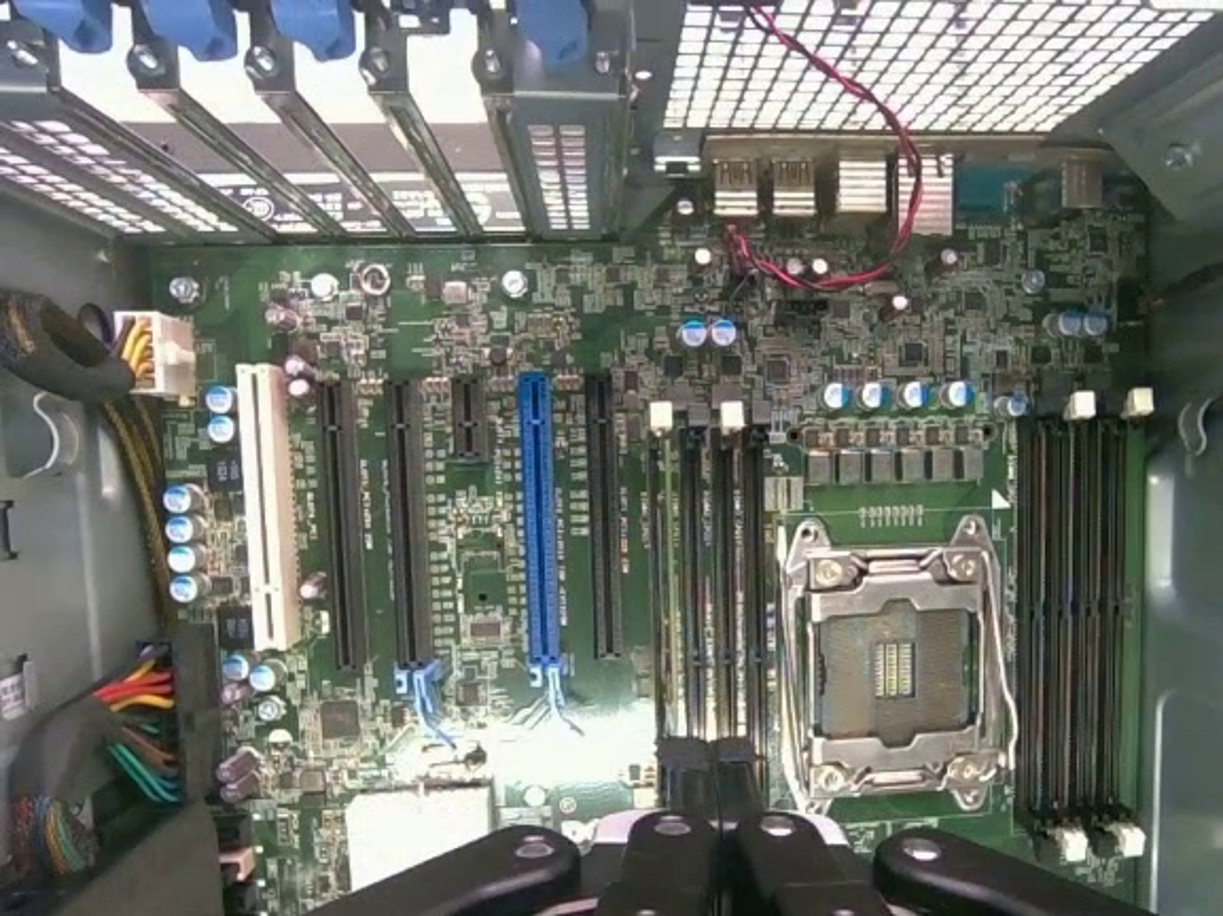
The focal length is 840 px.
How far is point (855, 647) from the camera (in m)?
0.28
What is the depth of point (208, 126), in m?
0.17
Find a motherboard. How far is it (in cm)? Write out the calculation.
Pixel: (535, 509)
Opposite edges: (174, 589), (1136, 517)
Size in pixels = √((1136 - 174)² + (589 - 517)²) = 965 px
Actual size ≈ 31.4 cm
Depth = focal length × actual size / size in pixels = 840 × 31.4 / 965 = 27.3 cm
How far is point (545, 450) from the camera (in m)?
0.26
